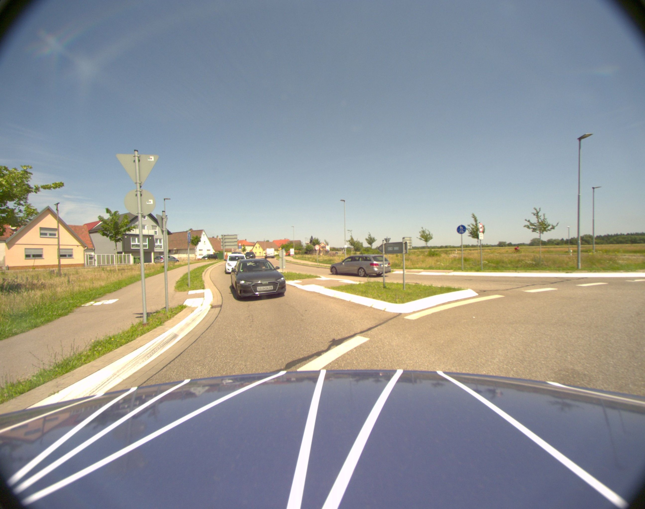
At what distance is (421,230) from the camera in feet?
163

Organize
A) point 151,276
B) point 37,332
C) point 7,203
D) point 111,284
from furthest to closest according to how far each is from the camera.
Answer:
1. point 151,276
2. point 111,284
3. point 7,203
4. point 37,332

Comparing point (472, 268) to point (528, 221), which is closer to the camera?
point (472, 268)

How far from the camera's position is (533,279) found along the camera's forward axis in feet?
37.2

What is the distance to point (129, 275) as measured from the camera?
17.4 meters

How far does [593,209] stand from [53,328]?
141ft

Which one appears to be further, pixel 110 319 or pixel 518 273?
pixel 518 273

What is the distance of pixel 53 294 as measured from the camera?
9.25m

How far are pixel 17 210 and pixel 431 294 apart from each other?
15725mm

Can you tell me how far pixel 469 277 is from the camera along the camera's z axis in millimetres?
13363

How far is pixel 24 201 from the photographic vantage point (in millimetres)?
8703

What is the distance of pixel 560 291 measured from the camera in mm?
8117

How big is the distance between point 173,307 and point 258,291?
3048 millimetres

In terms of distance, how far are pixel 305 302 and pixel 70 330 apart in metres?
6.23

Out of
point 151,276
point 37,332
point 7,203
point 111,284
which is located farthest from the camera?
point 151,276

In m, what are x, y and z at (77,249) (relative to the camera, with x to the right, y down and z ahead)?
(-35.04, -1.06, 32.26)

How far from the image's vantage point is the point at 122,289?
41.3 feet

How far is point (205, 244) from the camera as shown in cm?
5585

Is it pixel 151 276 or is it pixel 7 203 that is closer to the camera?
pixel 7 203

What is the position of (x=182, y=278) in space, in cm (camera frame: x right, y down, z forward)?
(-1014, 153, 1625)

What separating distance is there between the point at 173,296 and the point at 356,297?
8.17m

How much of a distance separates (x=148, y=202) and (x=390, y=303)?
21.4ft

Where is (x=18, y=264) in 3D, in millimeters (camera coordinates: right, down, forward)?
(-36372, 903, 26997)
